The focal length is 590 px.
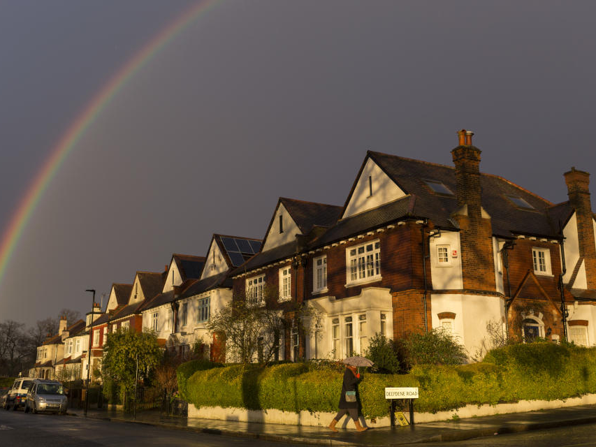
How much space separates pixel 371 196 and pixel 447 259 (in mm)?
6021

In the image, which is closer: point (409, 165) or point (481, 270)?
point (481, 270)

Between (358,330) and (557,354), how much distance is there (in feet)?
29.2

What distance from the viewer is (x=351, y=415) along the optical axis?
56.0ft

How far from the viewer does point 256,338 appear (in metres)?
30.3

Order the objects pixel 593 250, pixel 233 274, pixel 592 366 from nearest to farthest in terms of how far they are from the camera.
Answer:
pixel 592 366, pixel 593 250, pixel 233 274

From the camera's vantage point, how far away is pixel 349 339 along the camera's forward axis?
2786 cm

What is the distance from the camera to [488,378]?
19.7 m

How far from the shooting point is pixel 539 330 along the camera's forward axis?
29040 mm

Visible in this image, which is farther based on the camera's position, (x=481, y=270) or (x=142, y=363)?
(x=142, y=363)

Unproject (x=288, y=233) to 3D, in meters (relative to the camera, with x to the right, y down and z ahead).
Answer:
(-0.57, 0.64, 36.72)

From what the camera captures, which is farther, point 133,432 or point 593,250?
point 593,250

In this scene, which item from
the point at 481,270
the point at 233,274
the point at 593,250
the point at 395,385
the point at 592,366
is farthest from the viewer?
the point at 233,274

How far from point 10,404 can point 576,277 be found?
3758 centimetres

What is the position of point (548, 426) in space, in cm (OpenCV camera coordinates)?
(710, 576, 1667)

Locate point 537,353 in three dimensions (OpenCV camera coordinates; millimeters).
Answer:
(8435, 4563, 20667)

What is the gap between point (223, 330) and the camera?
30.2 metres

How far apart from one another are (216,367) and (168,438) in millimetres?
9284

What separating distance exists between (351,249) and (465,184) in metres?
6.55

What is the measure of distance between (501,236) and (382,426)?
1410 cm

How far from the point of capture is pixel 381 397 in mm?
18264

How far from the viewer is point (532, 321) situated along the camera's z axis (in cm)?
2915

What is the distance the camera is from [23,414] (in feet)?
110
